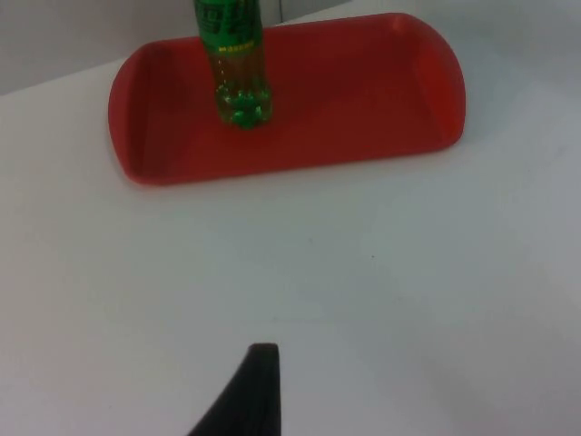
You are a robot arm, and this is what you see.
| depth at the surface at <66, 227> | 54.1 cm |
| the surface at <488, 244> depth (from camera) | 49.6 cm |
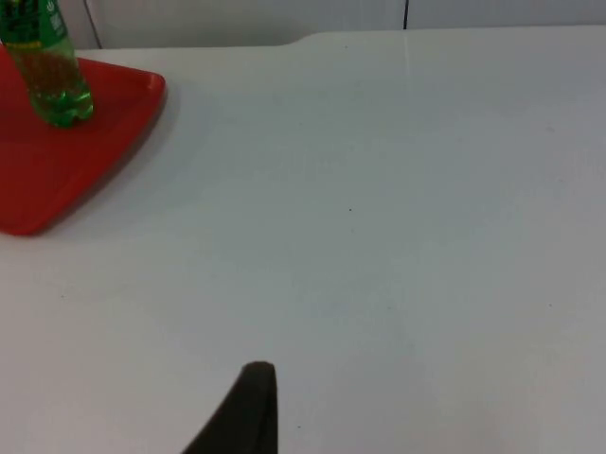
| depth at the surface at <230, 380> | 42.4 cm |
| the surface at <428, 234> depth (from camera) | 50.5 cm |
